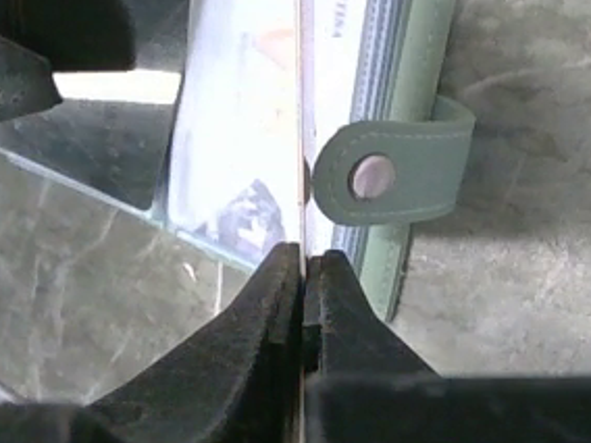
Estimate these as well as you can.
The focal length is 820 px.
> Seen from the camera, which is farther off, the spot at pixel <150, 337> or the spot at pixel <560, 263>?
The spot at pixel <150, 337>
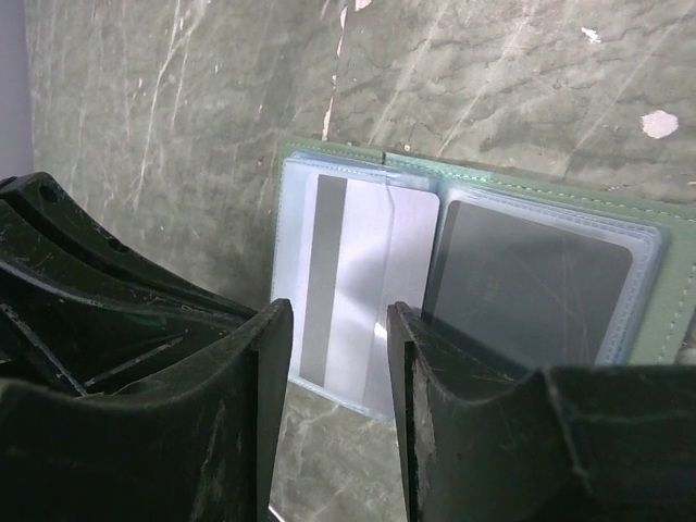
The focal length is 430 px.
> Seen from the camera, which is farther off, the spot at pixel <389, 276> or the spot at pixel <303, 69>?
The spot at pixel <303, 69>
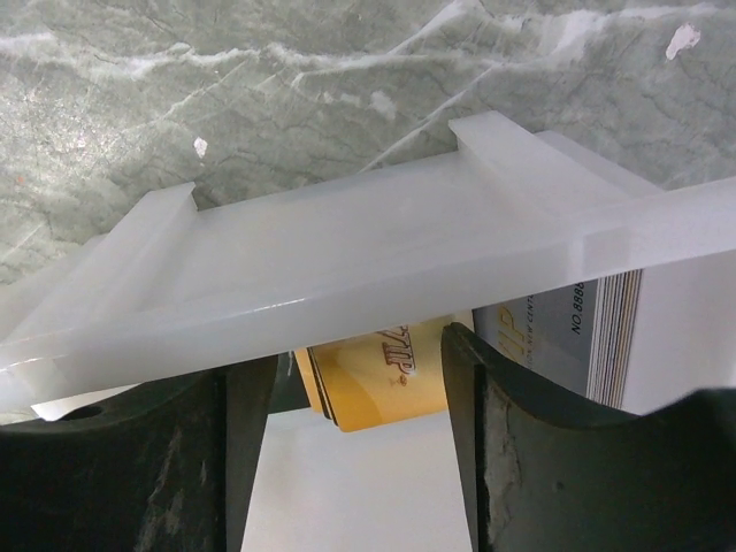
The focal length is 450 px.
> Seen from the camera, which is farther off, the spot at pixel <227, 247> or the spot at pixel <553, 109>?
The spot at pixel <553, 109>
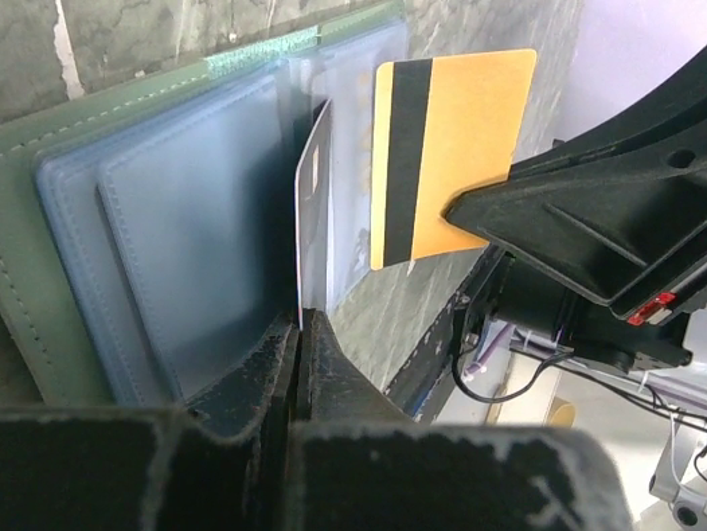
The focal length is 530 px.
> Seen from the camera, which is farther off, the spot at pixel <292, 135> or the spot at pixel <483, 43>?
The spot at pixel <483, 43>
